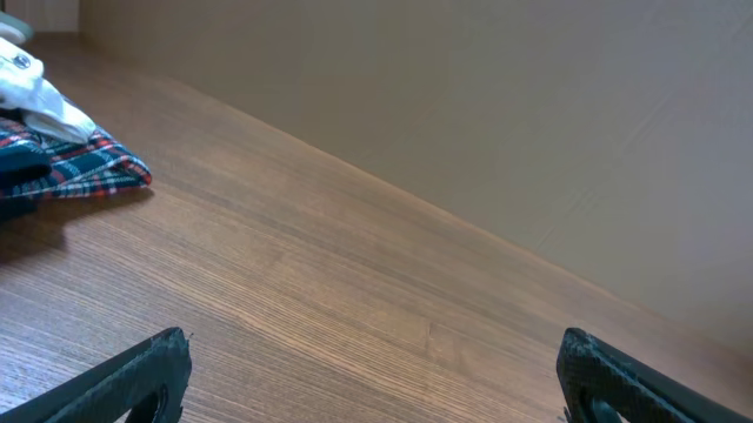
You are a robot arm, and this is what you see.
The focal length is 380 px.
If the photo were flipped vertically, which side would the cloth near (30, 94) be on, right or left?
left
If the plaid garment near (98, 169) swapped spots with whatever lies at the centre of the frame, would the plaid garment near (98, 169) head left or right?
right
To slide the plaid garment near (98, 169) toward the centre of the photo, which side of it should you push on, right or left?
left
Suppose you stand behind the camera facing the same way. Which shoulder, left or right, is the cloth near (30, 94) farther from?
right
